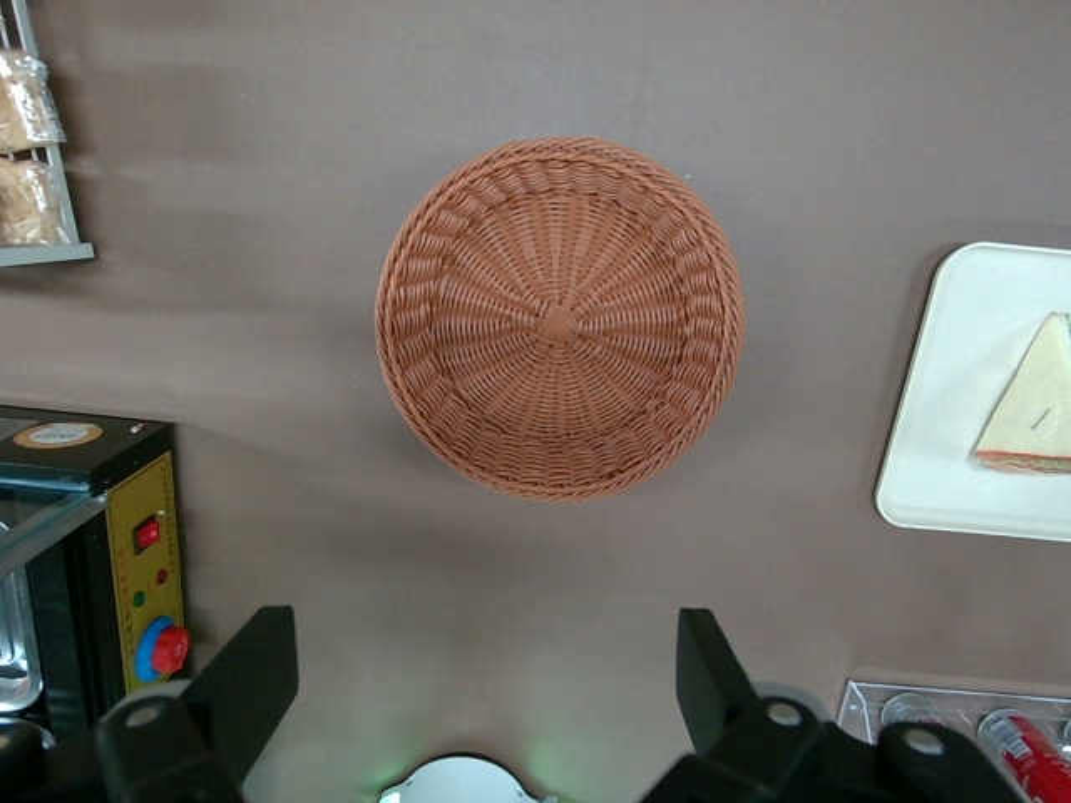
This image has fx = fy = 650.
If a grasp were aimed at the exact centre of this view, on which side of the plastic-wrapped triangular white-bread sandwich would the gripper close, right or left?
Left

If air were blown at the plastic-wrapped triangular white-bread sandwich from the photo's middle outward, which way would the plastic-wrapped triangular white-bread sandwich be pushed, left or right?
Right

